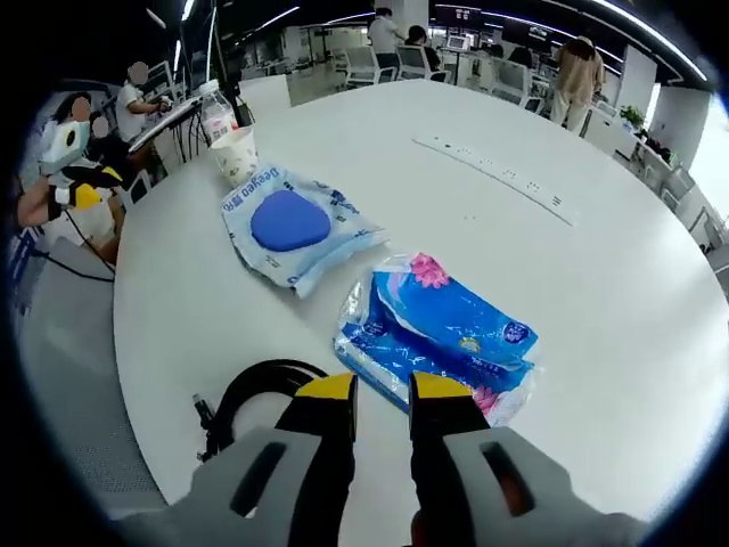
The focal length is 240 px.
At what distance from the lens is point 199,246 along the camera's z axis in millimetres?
242

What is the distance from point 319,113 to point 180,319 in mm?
537

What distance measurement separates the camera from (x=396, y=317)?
0.154 metres

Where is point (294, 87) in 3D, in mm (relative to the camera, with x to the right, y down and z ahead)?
(-1560, -3434, 3493)

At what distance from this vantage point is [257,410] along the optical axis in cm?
13.9

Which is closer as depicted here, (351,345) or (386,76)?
(351,345)

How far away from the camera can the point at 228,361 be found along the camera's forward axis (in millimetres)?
161

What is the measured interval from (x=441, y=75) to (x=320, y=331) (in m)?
3.024

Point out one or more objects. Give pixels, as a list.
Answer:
- blue tissue pack (437, 331)
- white table (594, 309)

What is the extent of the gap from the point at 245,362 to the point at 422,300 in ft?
0.495

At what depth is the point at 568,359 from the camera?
14.5 cm

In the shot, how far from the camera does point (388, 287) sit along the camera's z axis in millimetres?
169

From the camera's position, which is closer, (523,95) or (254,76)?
(523,95)

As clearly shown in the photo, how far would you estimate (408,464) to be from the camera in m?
0.116

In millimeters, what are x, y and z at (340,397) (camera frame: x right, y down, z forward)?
(-14, 52, 85)

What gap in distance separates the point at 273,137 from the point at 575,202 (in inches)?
22.62

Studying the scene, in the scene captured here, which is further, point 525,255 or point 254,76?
point 254,76

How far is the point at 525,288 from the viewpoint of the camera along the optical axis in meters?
0.190
